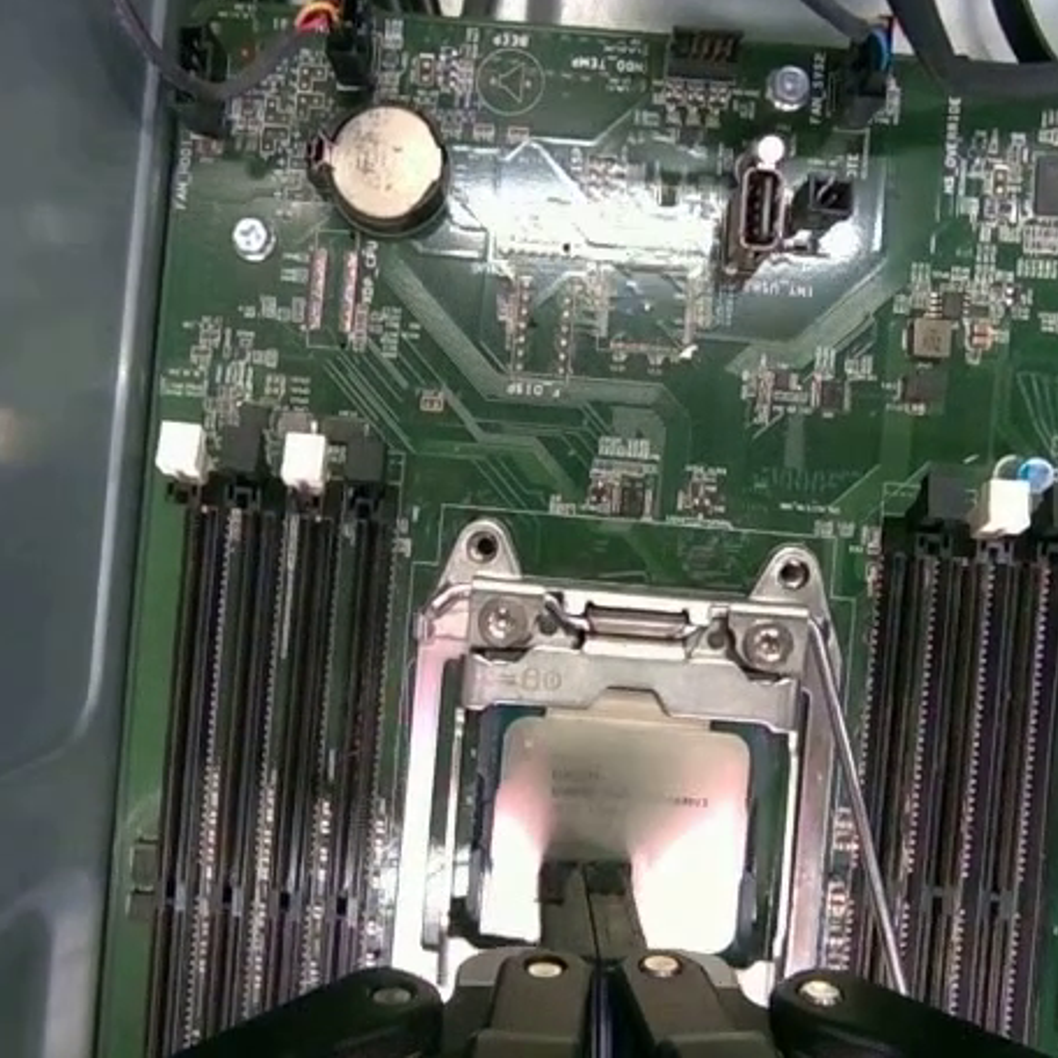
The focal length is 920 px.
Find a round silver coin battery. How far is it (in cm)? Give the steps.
Position in the image: (377, 158)
Edge pixels: (340, 122), (435, 217)
Span in the image = √((435 − 340)² + (217 − 122)²) = 134 px
Real span ≈ 2.4 cm
Depth = focal length × real span / span in the image = 920 × 2.4 / 134 = 16.5 cm
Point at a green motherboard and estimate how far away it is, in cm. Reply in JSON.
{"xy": [558, 388], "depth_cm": 16.7}
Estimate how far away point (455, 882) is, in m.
0.163
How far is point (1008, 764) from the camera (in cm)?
16.2
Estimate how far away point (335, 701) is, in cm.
16.5
